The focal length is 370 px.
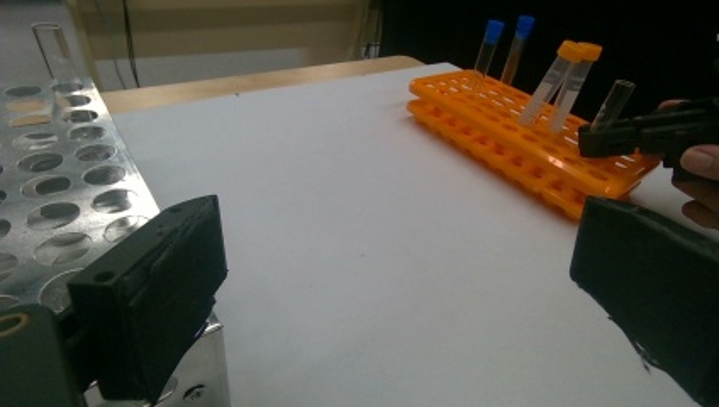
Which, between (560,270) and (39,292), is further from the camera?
(560,270)

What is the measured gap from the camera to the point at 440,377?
0.206 metres

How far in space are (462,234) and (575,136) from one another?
17.7 centimetres

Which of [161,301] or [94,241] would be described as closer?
[161,301]

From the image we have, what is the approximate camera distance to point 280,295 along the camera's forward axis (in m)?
0.233

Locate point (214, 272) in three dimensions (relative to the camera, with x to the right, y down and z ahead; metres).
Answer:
(-0.033, 0.016, 0.084)

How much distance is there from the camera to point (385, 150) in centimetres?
39.3

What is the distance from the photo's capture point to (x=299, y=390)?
190 mm

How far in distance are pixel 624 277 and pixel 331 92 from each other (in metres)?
0.454

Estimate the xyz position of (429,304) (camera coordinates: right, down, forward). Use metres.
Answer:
(0.047, 0.067, 0.245)

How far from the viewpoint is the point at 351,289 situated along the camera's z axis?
0.245m

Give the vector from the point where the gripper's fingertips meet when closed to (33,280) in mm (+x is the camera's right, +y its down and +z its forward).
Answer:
(-131, 27, 24)

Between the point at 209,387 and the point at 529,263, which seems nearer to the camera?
the point at 209,387

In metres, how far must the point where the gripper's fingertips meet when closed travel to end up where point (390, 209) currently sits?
0.206

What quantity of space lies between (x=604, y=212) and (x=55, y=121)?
0.276 metres

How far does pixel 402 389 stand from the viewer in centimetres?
19.8

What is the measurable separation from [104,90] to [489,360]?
164.3cm

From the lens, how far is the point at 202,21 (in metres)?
1.435

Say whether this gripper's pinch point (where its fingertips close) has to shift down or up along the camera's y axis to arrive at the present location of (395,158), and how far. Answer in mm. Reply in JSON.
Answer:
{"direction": "up", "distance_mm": 48}

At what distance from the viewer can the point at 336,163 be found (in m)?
0.359

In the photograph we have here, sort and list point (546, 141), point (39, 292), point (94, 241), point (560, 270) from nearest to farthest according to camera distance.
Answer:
point (39, 292)
point (94, 241)
point (560, 270)
point (546, 141)

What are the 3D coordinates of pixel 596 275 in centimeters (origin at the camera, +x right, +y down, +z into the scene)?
(5.5, 1.7, 8.4)

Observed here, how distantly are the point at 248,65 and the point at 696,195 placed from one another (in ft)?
7.026

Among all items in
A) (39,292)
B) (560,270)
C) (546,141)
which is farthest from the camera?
(546,141)

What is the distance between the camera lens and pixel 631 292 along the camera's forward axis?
7.6cm

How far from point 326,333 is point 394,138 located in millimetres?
256

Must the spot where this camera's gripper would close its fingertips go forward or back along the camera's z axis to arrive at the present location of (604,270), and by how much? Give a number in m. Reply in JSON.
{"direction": "back", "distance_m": 0.030}
